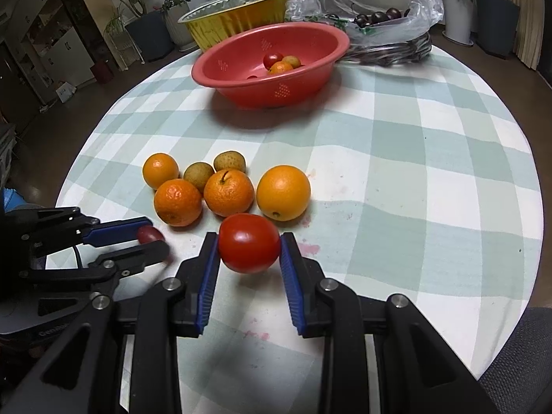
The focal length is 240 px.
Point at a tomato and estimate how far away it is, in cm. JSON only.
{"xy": [248, 241], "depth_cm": 10.7}
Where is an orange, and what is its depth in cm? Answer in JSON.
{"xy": [283, 190], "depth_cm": 15.2}
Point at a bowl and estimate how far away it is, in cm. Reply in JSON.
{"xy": [231, 68], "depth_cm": 32.1}
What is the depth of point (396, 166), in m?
0.17
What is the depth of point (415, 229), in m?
0.14
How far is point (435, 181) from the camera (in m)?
0.15
